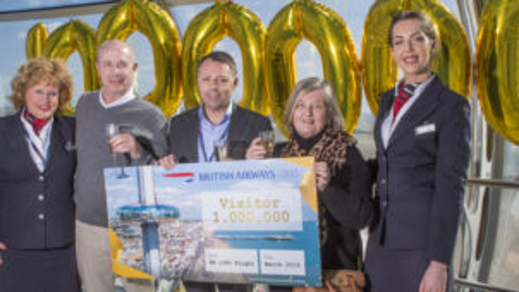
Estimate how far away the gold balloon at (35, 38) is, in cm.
289.8
